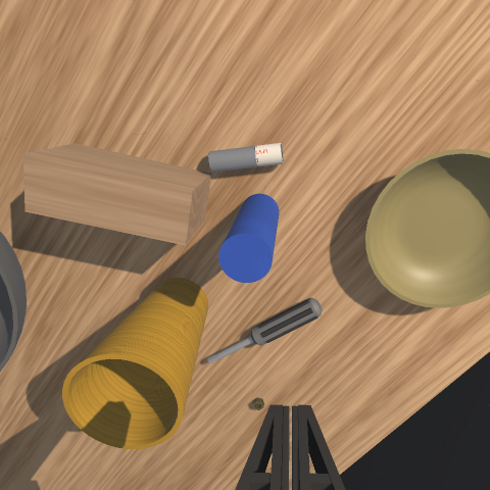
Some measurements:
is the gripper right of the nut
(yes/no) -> yes
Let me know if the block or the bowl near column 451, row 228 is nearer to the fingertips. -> the block
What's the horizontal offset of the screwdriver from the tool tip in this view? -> left by 1.0 centimetres
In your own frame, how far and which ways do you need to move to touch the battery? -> left by 3.0 centimetres, up by 4.3 centimetres, forward by 17.9 centimetres
